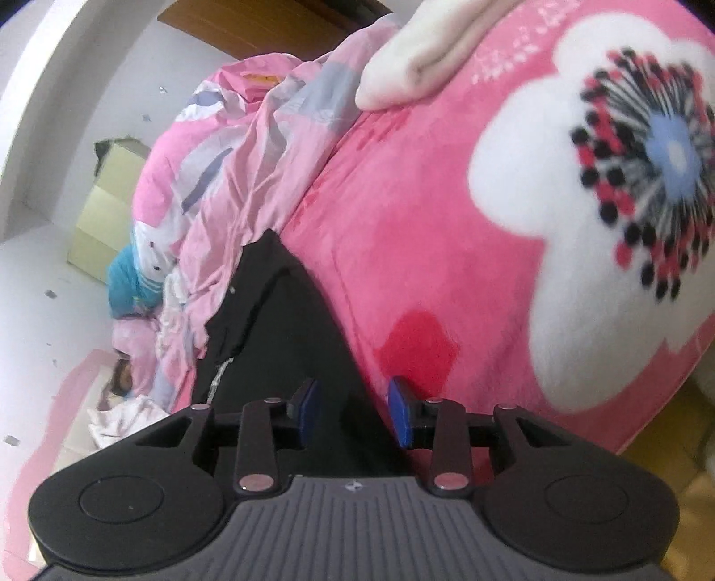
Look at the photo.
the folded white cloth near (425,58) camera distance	261 millimetres
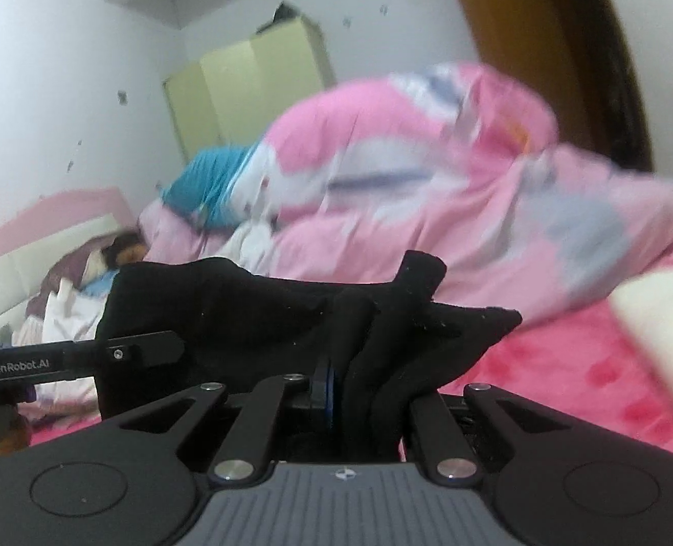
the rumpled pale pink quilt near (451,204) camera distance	604 millimetres
